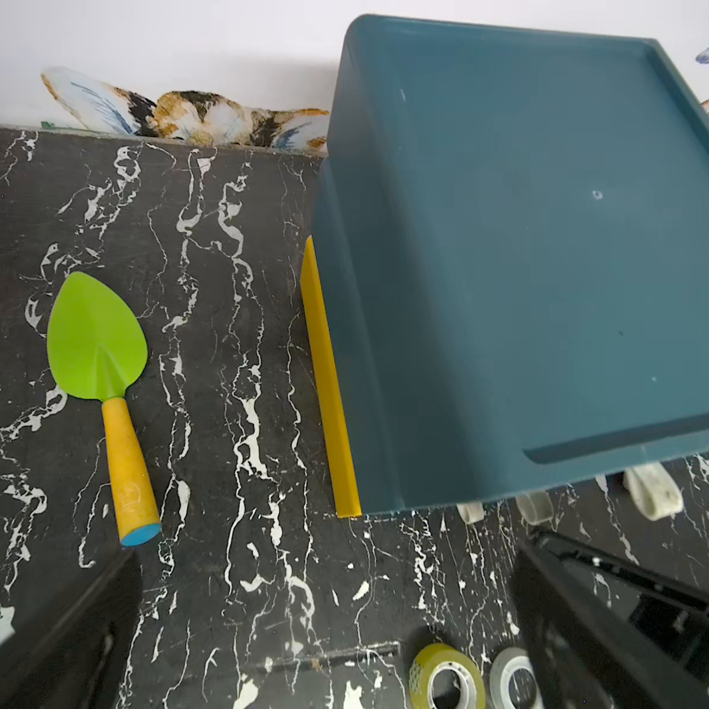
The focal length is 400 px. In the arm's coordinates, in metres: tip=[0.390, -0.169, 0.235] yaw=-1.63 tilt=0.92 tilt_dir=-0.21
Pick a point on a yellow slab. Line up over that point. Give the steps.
Yellow slab: at (339, 456)
Where the gripper would land: (271, 551)
Error right in the picture ≈ 0.039 m
Error up in the picture ≈ 0.055 m
Picture right, in the arm's axes = (cos(yaw), sin(yaw)) = (cos(-1.63), sin(-1.63)) = (-0.059, -0.998)
Picture up, in the arm's axes = (-sin(yaw), cos(yaw)) = (0.998, -0.059)
Move = error right · picture right + error up · picture up = 0.039 · (-0.059, -0.998) + 0.055 · (0.998, -0.059) = (0.053, -0.042) m
Goal = tip + move = (0.390, -0.169) + (0.053, -0.042) = (0.443, -0.211) m
Length of the move = √(0.053² + (-0.042)²) = 0.068 m
Lined up before the move (within 0.02 m)? 0.068 ≥ 0.02, so no
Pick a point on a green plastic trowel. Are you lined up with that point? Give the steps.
Green plastic trowel: at (95, 338)
Where the gripper would land: (271, 551)
Error right in the picture ≈ -0.152 m
Error up in the picture ≈ 0.147 m
Picture right, in the arm's axes = (cos(yaw), sin(yaw)) = (cos(-1.63), sin(-1.63)) = (-0.059, -0.998)
Picture up, in the arm's axes = (-sin(yaw), cos(yaw)) = (0.998, -0.059)
Move = error right · picture right + error up · picture up = -0.152 · (-0.059, -0.998) + 0.147 · (0.998, -0.059) = (0.156, 0.143) m
Goal = tip + move = (0.390, -0.169) + (0.156, 0.143) = (0.546, -0.026) m
Length of the move = √(0.156² + 0.143²) = 0.212 m
Lined up (within 0.02 m)? 0.212 ≥ 0.02, so no
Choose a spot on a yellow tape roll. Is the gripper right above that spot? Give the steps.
Yellow tape roll: at (438, 658)
Where the gripper would land: (271, 551)
Error right in the picture ≈ 0.118 m
Error up in the picture ≈ -0.064 m
Picture right, in the arm's axes = (cos(yaw), sin(yaw)) = (cos(-1.63), sin(-1.63)) = (-0.059, -0.998)
Picture up, in the arm's axes = (-sin(yaw), cos(yaw)) = (0.998, -0.059)
Move = error right · picture right + error up · picture up = 0.118 · (-0.059, -0.998) + (-0.064) · (0.998, -0.059) = (-0.071, -0.114) m
Goal = tip + move = (0.390, -0.169) + (-0.071, -0.114) = (0.319, -0.283) m
Length of the move = √((-0.071)² + (-0.114)²) = 0.134 m
Lined up (within 0.02 m)? 0.134 ≥ 0.02, so no
